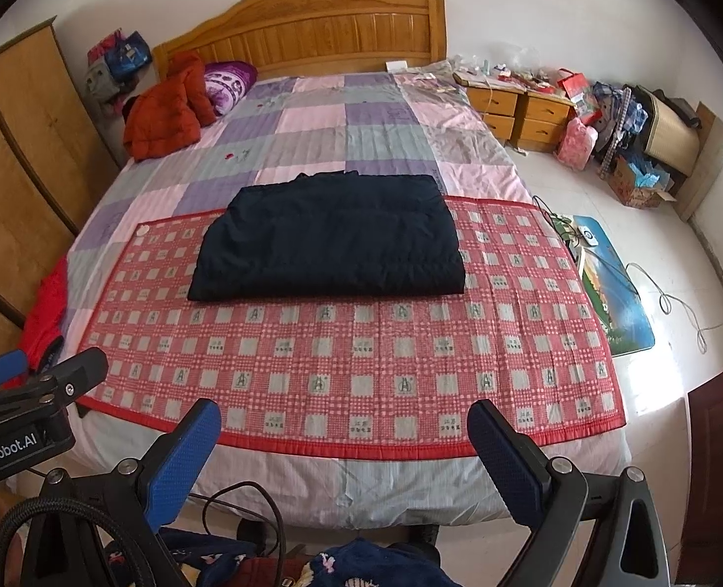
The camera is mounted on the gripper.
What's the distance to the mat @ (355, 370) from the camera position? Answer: Roughly 21.8 inches
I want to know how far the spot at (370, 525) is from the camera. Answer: Roughly 15.7 inches
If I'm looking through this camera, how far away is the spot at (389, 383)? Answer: Roughly 21.1 inches
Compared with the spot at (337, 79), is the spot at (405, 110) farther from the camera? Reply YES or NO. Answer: NO
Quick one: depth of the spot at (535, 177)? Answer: Roughly 69.8 inches
